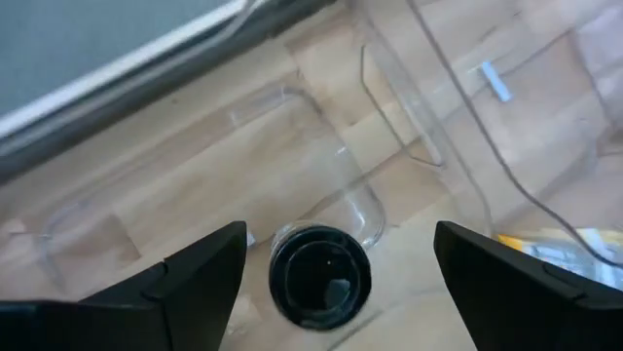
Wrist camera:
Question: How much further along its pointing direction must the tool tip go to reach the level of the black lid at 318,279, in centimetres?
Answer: 1.4 centimeters

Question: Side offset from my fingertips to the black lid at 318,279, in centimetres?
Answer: left 0.8 centimeters

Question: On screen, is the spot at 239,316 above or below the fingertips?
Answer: below

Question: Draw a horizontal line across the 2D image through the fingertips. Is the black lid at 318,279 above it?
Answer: no

